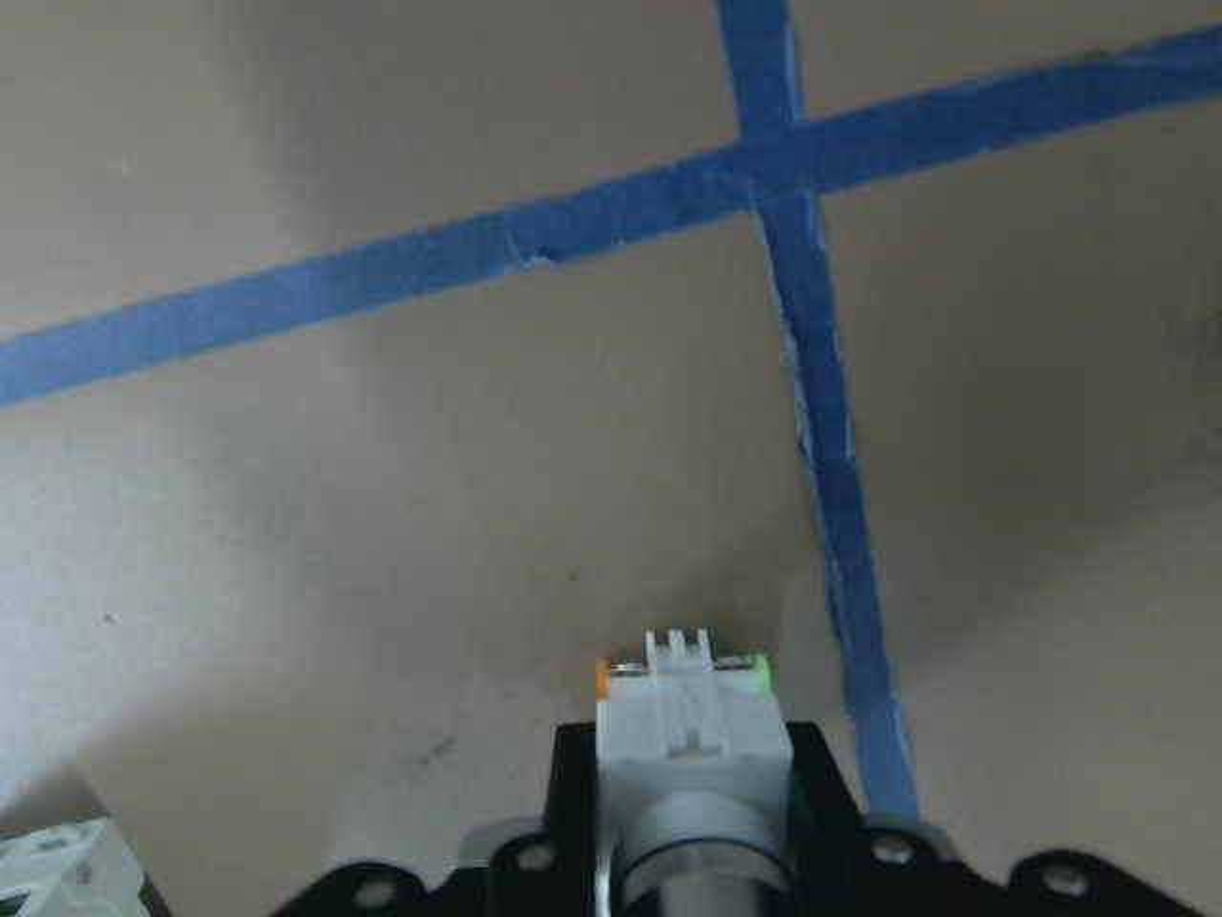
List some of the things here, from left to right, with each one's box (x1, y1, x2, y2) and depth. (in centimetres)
1. blue tape: [0, 0, 1222, 405], 13.9 cm
2. blue tape: [720, 0, 920, 818], 13.2 cm

